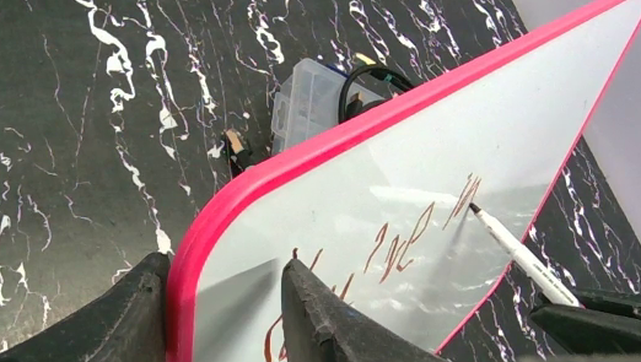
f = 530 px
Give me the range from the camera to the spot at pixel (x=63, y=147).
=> Along the camera's viewing axis, the spot at pixel (x=63, y=147) is 362 mm out.
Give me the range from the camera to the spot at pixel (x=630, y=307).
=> Along the camera's viewing axis, the spot at pixel (x=630, y=307) is 298 mm out.
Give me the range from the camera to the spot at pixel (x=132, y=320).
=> Along the camera's viewing axis, the spot at pixel (x=132, y=320) is 90 mm out.
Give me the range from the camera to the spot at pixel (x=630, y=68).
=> Along the camera's viewing axis, the spot at pixel (x=630, y=68) is 858 mm out.
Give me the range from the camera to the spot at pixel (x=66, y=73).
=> Along the camera's viewing axis, the spot at pixel (x=66, y=73) is 387 mm out.
